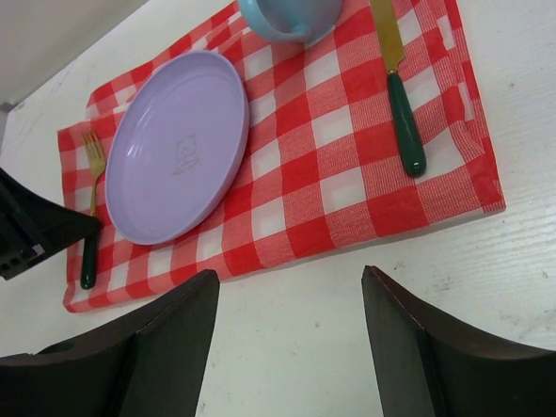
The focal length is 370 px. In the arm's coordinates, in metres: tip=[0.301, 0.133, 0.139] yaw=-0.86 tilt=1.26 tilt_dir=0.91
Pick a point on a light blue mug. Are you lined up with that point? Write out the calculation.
Light blue mug: pixel (280, 21)
Spot straight below the gripper: (392, 306)
Error right in the image ≈ -0.046 m
Error up in the image ≈ 0.214 m
Image right, in the arm's axes = (cos(yaw), sin(yaw)) = (cos(-0.86), sin(-0.86)) = (0.652, -0.758)
Image up, in the arm's axes = (-sin(yaw), cos(yaw)) = (0.758, 0.652)
Move = error right × image right + error up × image up = -0.046 × (0.652, -0.758) + 0.214 × (0.758, 0.652) = (0.132, 0.174) m
Target = tip + move = (0.301, 0.133) + (0.132, 0.174) = (0.433, 0.307) m
Length of the move = √(0.132² + 0.174²) = 0.218 m
Lined up (within 0.02 m)? 0.218 ≥ 0.02, so no
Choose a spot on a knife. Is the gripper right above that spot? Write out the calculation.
Knife: pixel (412, 155)
Spot straight below the gripper: (392, 306)
Error right in the image ≈ 0.033 m
Error up in the image ≈ 0.087 m
Image right, in the arm's axes = (cos(yaw), sin(yaw)) = (cos(-0.86), sin(-0.86)) = (0.652, -0.758)
Image up, in the arm's axes = (-sin(yaw), cos(yaw)) = (0.758, 0.652)
Move = error right × image right + error up × image up = 0.033 × (0.652, -0.758) + 0.087 × (0.758, 0.652) = (0.087, 0.032) m
Target = tip + move = (0.301, 0.133) + (0.087, 0.032) = (0.388, 0.165) m
Length of the move = √(0.087² + 0.032²) = 0.093 m
Lined up (within 0.02 m)? 0.093 ≥ 0.02, so no
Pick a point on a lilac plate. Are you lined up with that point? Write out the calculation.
Lilac plate: pixel (181, 138)
Spot straight below the gripper: (392, 306)
Error right in the image ≈ -0.200 m
Error up in the image ≈ 0.184 m
Image right, in the arm's axes = (cos(yaw), sin(yaw)) = (cos(-0.86), sin(-0.86)) = (0.652, -0.758)
Image up, in the arm's axes = (-sin(yaw), cos(yaw)) = (0.758, 0.652)
Move = error right × image right + error up × image up = -0.200 × (0.652, -0.758) + 0.184 × (0.758, 0.652) = (0.009, 0.272) m
Target = tip + move = (0.301, 0.133) + (0.009, 0.272) = (0.310, 0.405) m
Length of the move = √(0.009² + 0.272²) = 0.272 m
Lined up (within 0.02 m)? 0.272 ≥ 0.02, so no
